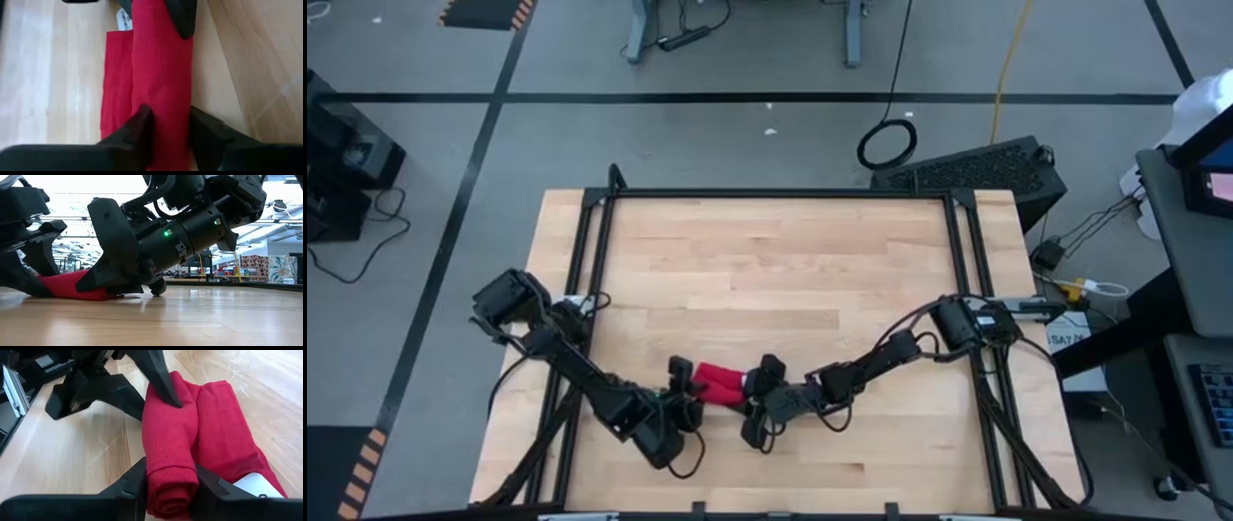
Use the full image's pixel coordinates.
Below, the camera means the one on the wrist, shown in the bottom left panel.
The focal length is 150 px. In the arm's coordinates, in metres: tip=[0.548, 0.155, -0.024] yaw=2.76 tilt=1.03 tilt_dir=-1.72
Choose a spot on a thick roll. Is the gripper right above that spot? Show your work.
Thick roll: at (171, 440)
Going straight down, the gripper lands at: (166, 462)
Gap right in the picture ~ 0.011 m
Gap up in the picture ~ -0.002 m
Picture right, in the arm's axes = (cos(yaw), sin(yaw)) = (cos(2.76), sin(2.76)) = (-0.928, 0.372)
Picture up, in the arm's axes = (-sin(yaw), cos(yaw)) = (-0.372, -0.928)
Move = gap right * picture right + gap up * picture up = 0.011 * (-0.928, 0.372) + (-0.002) * (-0.372, -0.928) = (-0.009, 0.006) m
Target = tip + move = (0.548, 0.155) + (-0.009, 0.006) = (0.539, 0.161) m
Length of the move = sqrt((-0.009)**2 + 0.006**2) = 0.011 m
Lined up (within 0.02 m)? 0.011 < 0.02, so yes
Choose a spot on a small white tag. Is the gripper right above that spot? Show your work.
Small white tag: at (258, 486)
Going straight down, the gripper lands at: (166, 462)
Gap right in the picture ~ 0.050 m
Gap up in the picture ~ -0.024 m
Picture right, in the arm's axes = (cos(yaw), sin(yaw)) = (cos(2.76), sin(2.76)) = (-0.928, 0.372)
Picture up, in the arm's axes = (-sin(yaw), cos(yaw)) = (-0.372, -0.928)
Move = gap right * picture right + gap up * picture up = 0.050 * (-0.928, 0.372) + (-0.024) * (-0.372, -0.928) = (-0.037, 0.041) m
Target = tip + move = (0.548, 0.155) + (-0.037, 0.041) = (0.511, 0.196) m
Length of the move = sqrt((-0.037)**2 + 0.041**2) = 0.055 m
Lined up (within 0.02 m)? 0.055 >= 0.02, so no
